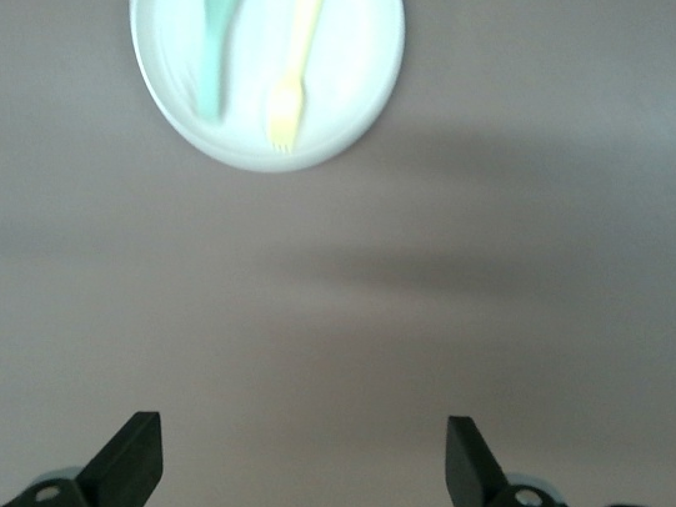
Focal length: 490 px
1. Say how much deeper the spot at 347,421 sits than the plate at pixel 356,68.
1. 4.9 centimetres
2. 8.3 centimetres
2. 8.3 centimetres
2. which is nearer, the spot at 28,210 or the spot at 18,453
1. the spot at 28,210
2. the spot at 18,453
1. the spot at 28,210
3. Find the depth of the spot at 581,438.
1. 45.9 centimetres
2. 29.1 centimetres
1. 45.9 centimetres
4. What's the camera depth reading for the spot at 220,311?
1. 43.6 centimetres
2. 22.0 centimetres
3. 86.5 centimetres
1. 43.6 centimetres
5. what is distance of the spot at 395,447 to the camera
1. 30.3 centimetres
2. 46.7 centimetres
2. 46.7 centimetres
